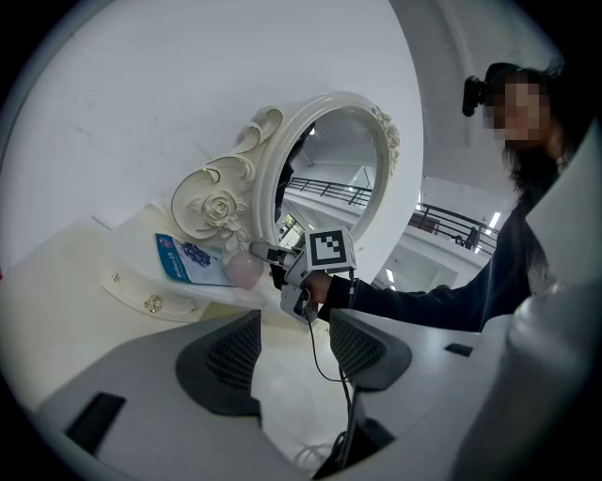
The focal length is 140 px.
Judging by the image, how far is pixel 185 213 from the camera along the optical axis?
0.707 ft

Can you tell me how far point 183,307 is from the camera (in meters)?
0.17

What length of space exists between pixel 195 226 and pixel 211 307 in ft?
0.56

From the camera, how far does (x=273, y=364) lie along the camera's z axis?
238mm

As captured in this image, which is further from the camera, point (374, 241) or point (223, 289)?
point (374, 241)

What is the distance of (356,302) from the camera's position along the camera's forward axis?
21.9 centimetres

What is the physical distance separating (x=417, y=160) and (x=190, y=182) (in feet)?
3.98

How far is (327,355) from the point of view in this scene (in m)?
0.40

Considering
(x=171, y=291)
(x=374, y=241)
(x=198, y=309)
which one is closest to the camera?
(x=171, y=291)

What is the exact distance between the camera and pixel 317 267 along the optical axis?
0.665 feet

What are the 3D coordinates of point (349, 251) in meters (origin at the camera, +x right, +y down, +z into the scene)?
(0.073, 0.017, 0.202)

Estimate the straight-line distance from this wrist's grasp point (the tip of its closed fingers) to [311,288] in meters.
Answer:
0.12

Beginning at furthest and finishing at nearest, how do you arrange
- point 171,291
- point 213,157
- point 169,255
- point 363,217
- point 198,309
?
1. point 363,217
2. point 213,157
3. point 198,309
4. point 169,255
5. point 171,291

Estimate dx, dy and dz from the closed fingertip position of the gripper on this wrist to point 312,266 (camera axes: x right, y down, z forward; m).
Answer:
(0.011, -0.014, 0.094)

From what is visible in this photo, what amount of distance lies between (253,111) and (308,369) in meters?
0.59

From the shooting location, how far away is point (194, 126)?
0.581ft

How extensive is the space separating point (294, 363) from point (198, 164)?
472 millimetres

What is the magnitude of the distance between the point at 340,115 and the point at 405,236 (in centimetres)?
309.9

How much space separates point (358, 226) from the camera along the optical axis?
0.60 m

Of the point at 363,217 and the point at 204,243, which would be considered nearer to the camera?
the point at 204,243

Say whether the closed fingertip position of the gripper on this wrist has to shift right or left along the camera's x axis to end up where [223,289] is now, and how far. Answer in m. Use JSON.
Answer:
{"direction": "left", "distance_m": 0.135}

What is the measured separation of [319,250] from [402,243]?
3.18 meters

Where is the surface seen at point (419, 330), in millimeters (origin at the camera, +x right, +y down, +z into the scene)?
(69, 53, 59)

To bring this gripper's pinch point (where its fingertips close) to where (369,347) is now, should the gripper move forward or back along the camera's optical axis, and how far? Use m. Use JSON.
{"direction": "back", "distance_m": 0.044}

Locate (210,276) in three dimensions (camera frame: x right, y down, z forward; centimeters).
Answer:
(-14.7, 6.1, 20.7)

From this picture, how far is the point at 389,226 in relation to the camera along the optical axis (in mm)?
768
